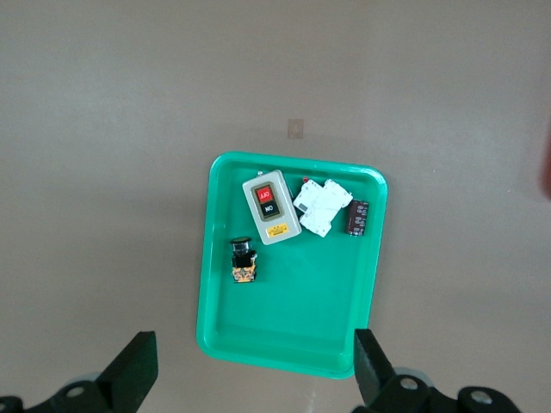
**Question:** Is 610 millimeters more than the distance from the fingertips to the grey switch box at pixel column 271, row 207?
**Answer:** Yes.

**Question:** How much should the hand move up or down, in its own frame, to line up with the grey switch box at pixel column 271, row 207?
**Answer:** Up: 39 millimeters.

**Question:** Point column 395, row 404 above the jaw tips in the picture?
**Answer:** No.

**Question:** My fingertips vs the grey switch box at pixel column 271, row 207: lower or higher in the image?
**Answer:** Lower.

